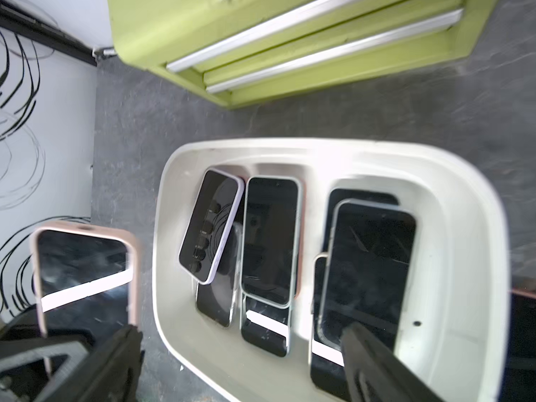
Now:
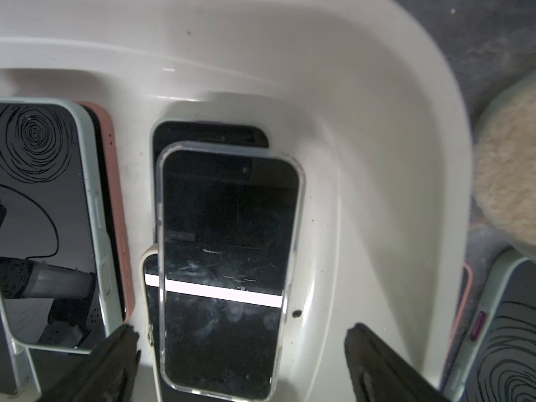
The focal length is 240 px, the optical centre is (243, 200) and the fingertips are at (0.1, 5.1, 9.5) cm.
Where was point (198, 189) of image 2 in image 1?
[355, 223]
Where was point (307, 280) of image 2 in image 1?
[425, 296]
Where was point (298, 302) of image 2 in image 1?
[418, 313]
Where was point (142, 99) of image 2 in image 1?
[323, 177]
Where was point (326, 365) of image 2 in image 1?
[439, 371]
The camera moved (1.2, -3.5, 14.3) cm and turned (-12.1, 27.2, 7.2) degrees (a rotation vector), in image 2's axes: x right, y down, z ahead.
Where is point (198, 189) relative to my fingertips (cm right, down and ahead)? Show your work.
Match in image 1: (355, 223)
Lens distortion: small
Corrected for the turn = (355, 223) rotated by (12.1, -27.2, -7.2) degrees = (233, 165)
Shift in x = 233 - 198 = 35 px
Pixels from centre = 233 - 243 = -10 px
Depth = (focal length · move right - pixels from centre · move ahead) / shift = (240 · 1.2 - (-10) · 14.3) / 35 = (288 - (-143)) / 35 = 431 / 35 = 12.3 cm
Right of the camera = (x - centre x) · depth / focal length = (198 - 243) · 12.3 / 240 = -2.3 cm
Down from the camera = (y - centre y) · depth / focal length = (189 - 200) · 12.3 / 240 = -0.6 cm
Offset = (right, down, depth) - fingertips = (-2.3, -0.6, 12.3) - (0.1, 5.1, 9.5) = (-2.4, -5.7, 2.8) cm
Would the fingertips close on that exact spot? no
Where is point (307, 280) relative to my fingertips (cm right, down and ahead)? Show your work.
Match in image 1: (425, 296)
Lens distortion: small
Corrected for the turn = (425, 296) rotated by (12.1, -27.2, -7.2) degrees = (286, 216)
Shift in y = 216 - 280 = -64 px
Pixels from centre = 216 - 200 = 16 px
Depth = (focal length · move down - pixels from centre · move ahead) / shift = (240 · (-3.5) - 16 · 14.3) / (-64) = (-840 - 228.8) / (-64) = -1068.8 / (-64) = 16.7 cm
Right of the camera ≈ 4.5 cm
Down from the camera ≈ 5.2 cm
Offset = (right, down, depth) - fingertips = (4.5, 5.2, 16.7) - (0.1, 5.1, 9.5) = (4.4, 0.1, 7.2) cm
Would the fingertips close on that exact spot? no
